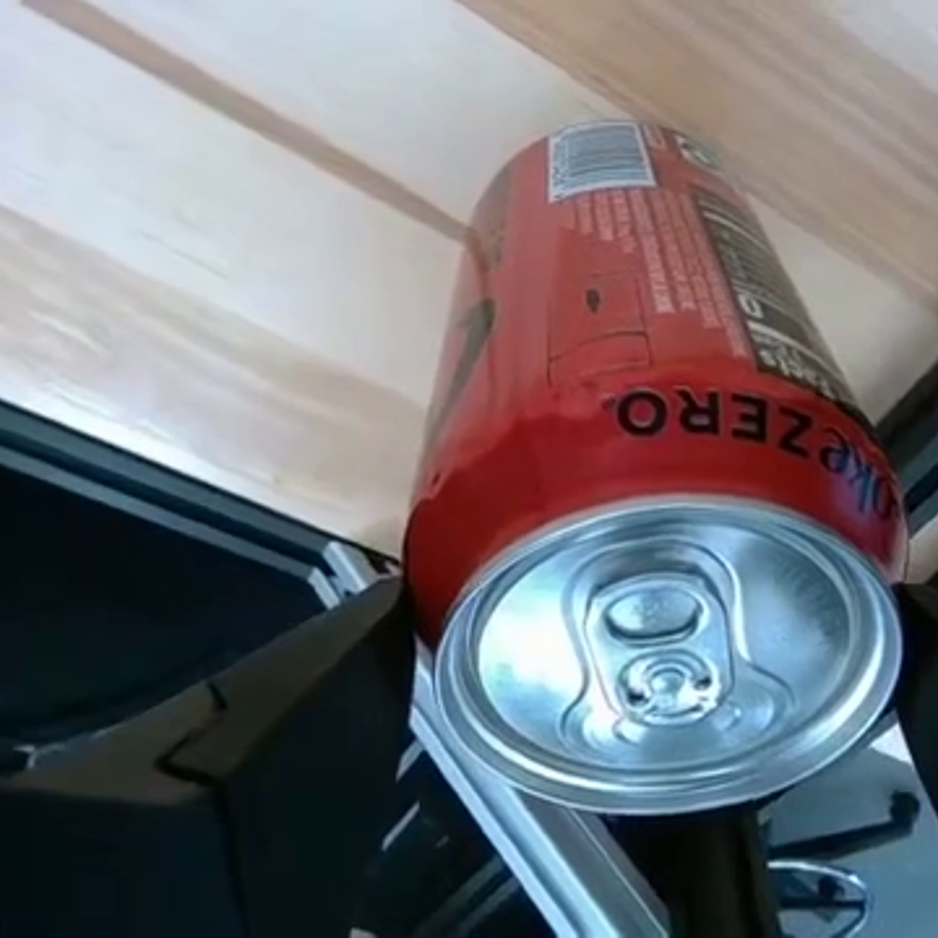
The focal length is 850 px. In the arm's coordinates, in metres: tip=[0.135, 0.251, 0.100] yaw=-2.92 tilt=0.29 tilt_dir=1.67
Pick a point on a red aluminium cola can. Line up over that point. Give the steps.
Red aluminium cola can: at (655, 543)
Spot straight below the gripper: (658, 616)
Error right in the image ≈ -0.002 m
Error up in the image ≈ 0.020 m
Image right, in the arm's axes = (cos(yaw), sin(yaw)) = (cos(-2.92), sin(-2.92)) = (-0.976, -0.220)
Image up, in the arm's axes = (-sin(yaw), cos(yaw)) = (0.220, -0.976)
Move = error right × image right + error up × image up = -0.002 × (-0.976, -0.220) + 0.020 × (0.220, -0.976) = (0.006, -0.019) m
Goal = tip + move = (0.135, 0.251) + (0.006, -0.019) = (0.141, 0.232) m
Distance to move = √(0.006² + (-0.019)²) = 0.01992 m
Lined up already (within 0.02 m)? 0.01992 < 0.02, so yes
